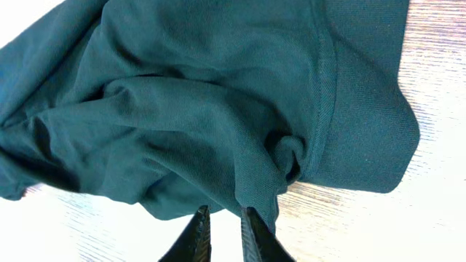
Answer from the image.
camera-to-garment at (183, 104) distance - 195 mm
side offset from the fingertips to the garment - left by 39 mm
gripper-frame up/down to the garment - up by 10 mm
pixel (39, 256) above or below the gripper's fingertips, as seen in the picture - below
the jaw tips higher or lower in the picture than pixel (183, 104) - lower
